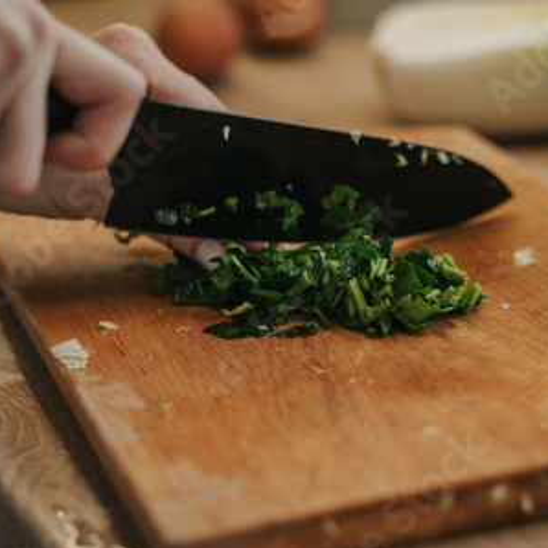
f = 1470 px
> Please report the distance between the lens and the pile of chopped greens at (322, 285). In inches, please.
Around 24.1 inches.
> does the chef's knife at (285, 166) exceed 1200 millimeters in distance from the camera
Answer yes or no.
no
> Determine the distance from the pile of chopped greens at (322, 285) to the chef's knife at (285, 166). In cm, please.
Close to 5.8 centimeters.
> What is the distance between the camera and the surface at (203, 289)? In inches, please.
Its depth is about 24.8 inches.
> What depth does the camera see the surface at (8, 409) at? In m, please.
0.584 meters.
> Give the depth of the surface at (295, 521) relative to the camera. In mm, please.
It's roughly 499 millimeters from the lens.
